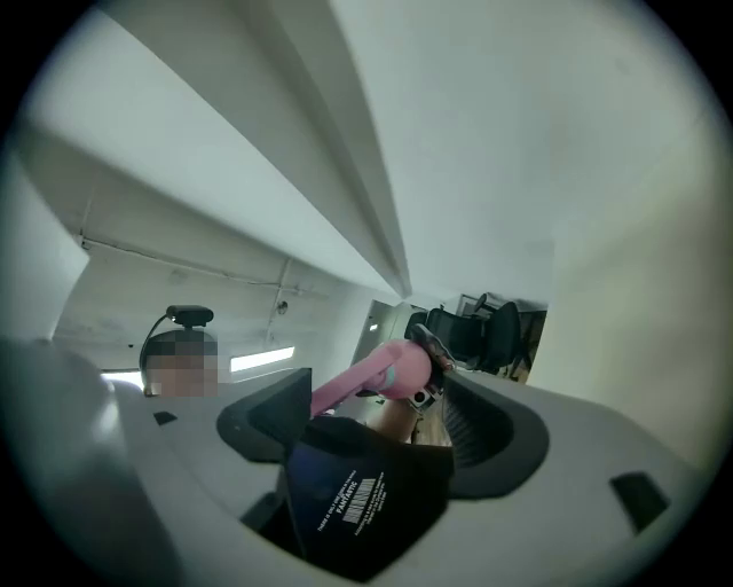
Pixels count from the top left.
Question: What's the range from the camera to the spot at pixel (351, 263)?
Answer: The spot at pixel (351, 263) sits about 1165 mm away.

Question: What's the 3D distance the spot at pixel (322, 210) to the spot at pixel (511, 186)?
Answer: Roughly 509 mm.

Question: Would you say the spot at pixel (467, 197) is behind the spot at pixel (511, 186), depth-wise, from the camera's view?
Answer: Yes

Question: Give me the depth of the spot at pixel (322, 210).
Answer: It's about 476 mm away.

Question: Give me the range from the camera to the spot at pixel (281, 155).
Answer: 286 mm from the camera.

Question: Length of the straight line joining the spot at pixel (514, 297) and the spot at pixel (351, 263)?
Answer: Somewhere around 1256 mm.

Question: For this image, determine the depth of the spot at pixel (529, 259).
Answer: I'd say 561 mm.

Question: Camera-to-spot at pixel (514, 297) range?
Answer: 1094 mm or so.

